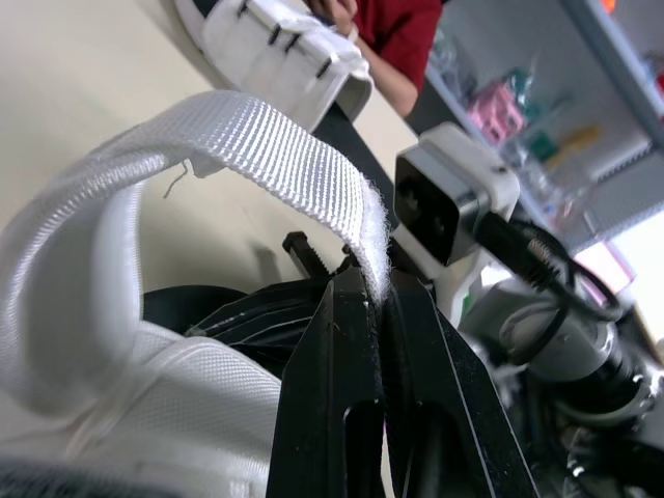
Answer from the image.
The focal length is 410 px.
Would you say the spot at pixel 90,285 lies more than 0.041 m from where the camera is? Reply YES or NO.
YES.

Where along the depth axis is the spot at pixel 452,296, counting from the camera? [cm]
19.8 cm.

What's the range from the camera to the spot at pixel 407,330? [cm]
6.8 cm.

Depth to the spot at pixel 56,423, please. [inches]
3.8 in.

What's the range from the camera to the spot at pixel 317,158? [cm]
7.8 cm.

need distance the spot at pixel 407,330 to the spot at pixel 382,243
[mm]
20 mm.

